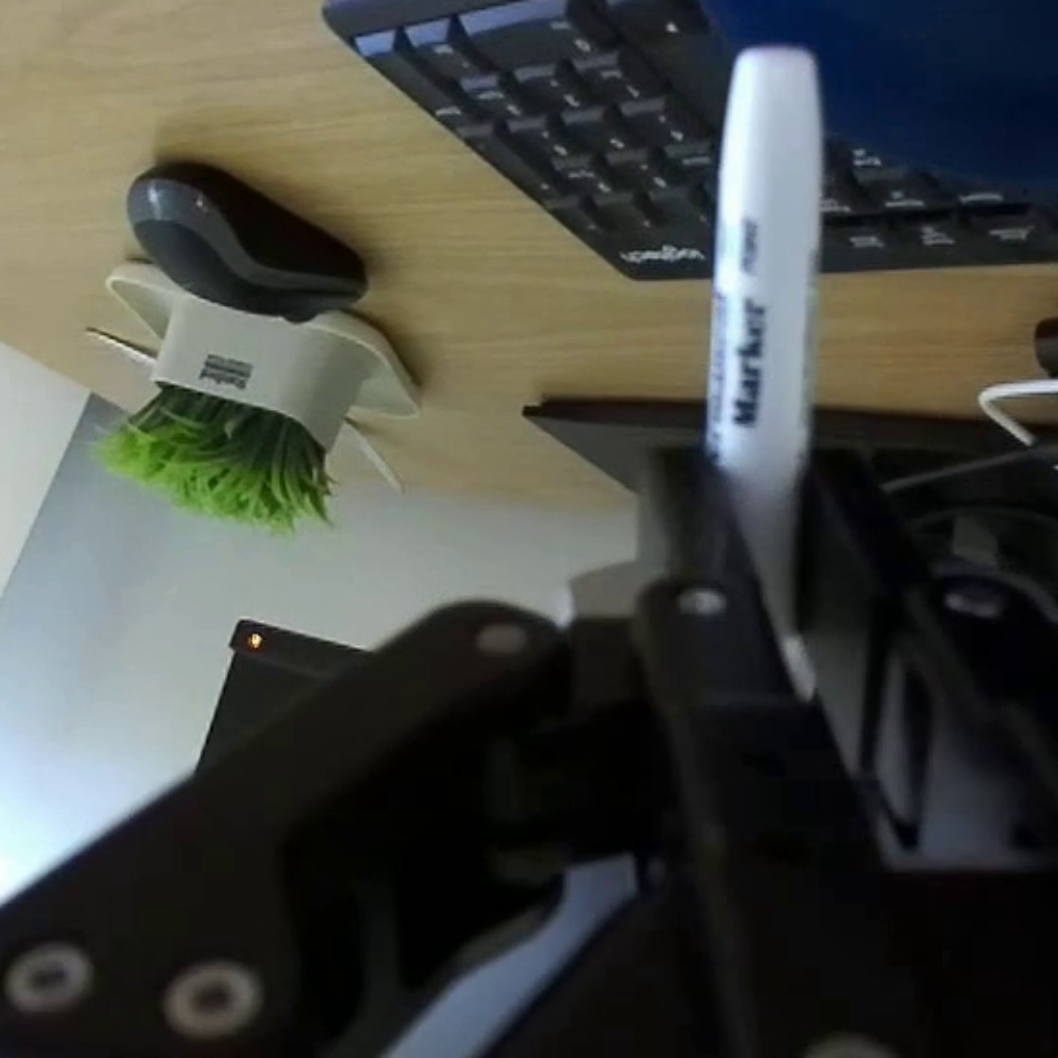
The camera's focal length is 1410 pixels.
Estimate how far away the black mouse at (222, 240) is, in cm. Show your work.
Physical size ~ 9.2 cm
Opposite edges: (131, 185), (337, 310)
Apparent size = sqrt((337 - 131)**2 + (310 - 185)**2) = 241 px
Distance = focal length * physical size / apparent size = 1410 * 9.2 / 241 = 53.8 cm
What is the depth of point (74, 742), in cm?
115.4
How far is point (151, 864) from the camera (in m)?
0.092
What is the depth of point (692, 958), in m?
0.085
